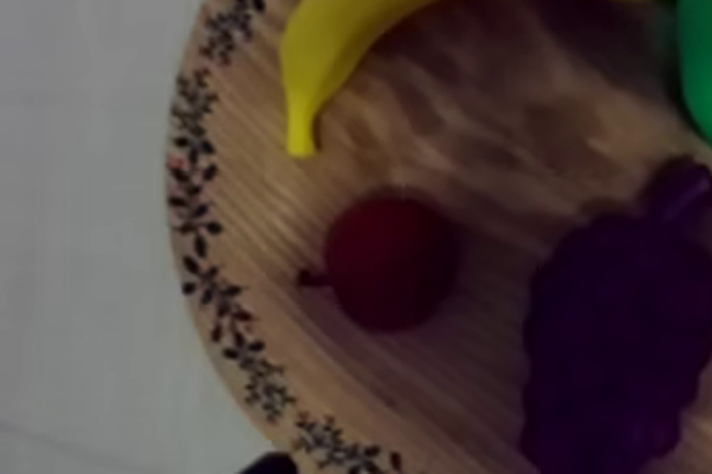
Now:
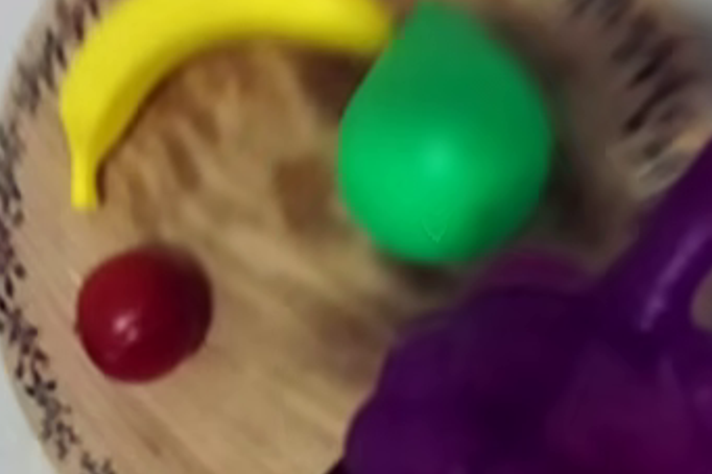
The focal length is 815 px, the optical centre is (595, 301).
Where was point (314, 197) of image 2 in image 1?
[572, 136]
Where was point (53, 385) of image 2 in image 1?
[259, 345]
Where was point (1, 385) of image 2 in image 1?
[189, 353]
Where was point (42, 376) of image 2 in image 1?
[246, 337]
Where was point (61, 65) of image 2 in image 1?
[260, 13]
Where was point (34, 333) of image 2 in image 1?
[235, 291]
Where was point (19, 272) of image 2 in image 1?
[214, 229]
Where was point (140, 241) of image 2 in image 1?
[366, 188]
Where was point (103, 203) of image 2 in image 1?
[320, 151]
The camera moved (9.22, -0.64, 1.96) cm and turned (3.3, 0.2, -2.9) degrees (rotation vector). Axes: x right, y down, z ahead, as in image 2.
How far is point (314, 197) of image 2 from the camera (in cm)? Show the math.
Match in image 1: (572, 136)
Lens distortion: too large to triangulate
Depth: about 27.3 cm
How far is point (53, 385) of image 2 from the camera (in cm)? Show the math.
Match in image 1: (259, 345)
Lens distortion: too large to triangulate
Depth: about 28.5 cm
